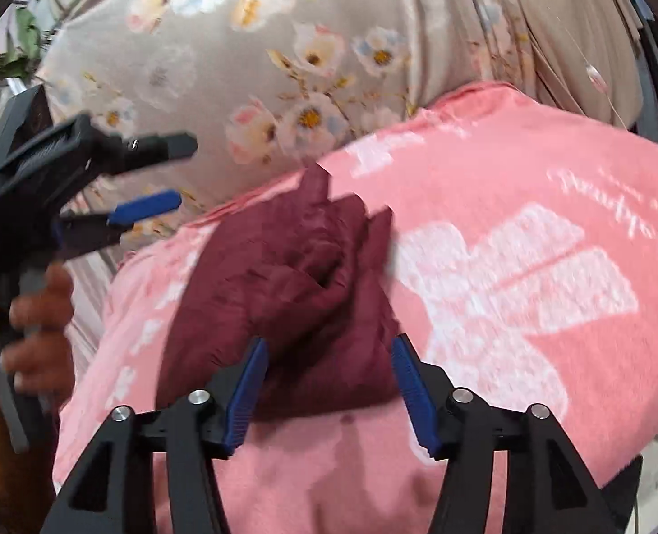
I need to know which of point x=126, y=387 and the pink blanket at x=507, y=196 is farther from the camera.
Answer: point x=126, y=387
Give me the range from the camera to point x=339, y=488. Answer in m. Just the number.
Answer: 0.136
Of point x=455, y=268 and point x=369, y=139, which is a longer way from the camera?
Answer: point x=369, y=139
Length of the straight line joining point x=369, y=139 and the pink blanket at x=507, y=196? Answer in m. Just the number.
Answer: 0.574
How far back from the lens is point x=307, y=390? Answer in m. Just the number.
Answer: 0.180
